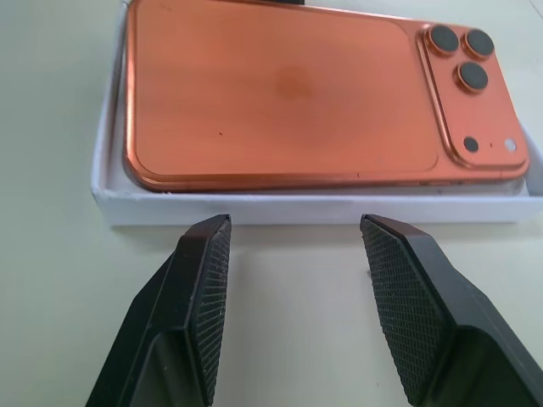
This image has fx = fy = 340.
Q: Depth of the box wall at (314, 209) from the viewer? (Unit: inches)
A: 5
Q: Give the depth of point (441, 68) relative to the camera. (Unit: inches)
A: 6
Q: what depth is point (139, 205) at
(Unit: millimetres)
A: 104
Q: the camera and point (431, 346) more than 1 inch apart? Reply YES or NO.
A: YES
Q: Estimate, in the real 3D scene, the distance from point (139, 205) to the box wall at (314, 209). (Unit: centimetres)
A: 6
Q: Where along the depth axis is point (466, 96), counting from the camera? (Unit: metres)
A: 0.15
